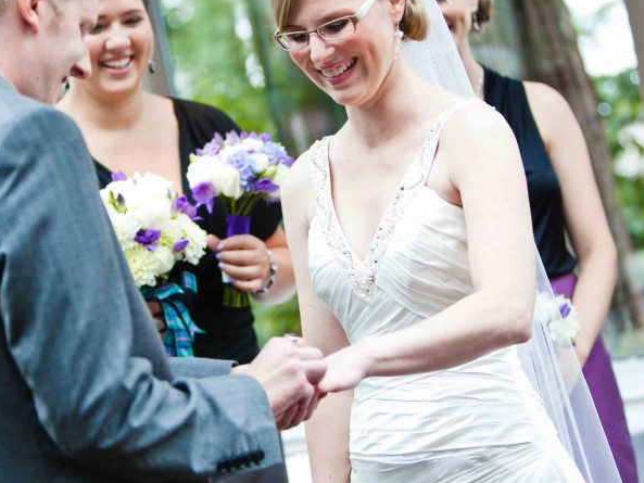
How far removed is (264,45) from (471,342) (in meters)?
3.47

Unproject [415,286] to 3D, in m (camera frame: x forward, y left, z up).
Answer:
(2.23, -0.17, -0.08)

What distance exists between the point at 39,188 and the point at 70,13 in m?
0.32

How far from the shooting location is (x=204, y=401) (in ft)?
5.42

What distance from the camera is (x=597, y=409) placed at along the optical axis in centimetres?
335

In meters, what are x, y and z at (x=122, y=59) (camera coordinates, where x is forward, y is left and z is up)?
(3.22, 0.55, 0.50)

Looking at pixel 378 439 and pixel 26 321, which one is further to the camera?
pixel 378 439

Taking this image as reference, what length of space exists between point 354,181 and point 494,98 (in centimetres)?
112

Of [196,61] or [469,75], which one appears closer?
[469,75]

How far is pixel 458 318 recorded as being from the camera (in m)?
1.96

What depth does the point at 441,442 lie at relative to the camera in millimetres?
2237

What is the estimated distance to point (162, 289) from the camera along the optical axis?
2916 millimetres

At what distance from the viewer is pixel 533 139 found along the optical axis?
3326mm

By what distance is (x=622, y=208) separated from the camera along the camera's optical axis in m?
5.18

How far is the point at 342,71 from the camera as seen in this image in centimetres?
227

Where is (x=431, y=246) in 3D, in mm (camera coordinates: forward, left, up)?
(2188, -200, -10)

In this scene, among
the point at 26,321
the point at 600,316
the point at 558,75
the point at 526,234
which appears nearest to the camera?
the point at 26,321

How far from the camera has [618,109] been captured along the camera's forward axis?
202 inches

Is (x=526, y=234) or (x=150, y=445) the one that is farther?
(x=526, y=234)

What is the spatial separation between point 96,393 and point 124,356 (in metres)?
0.06

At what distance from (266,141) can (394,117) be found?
81cm

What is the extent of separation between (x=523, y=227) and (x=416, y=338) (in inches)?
11.1

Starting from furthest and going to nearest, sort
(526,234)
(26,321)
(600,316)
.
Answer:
1. (600,316)
2. (526,234)
3. (26,321)
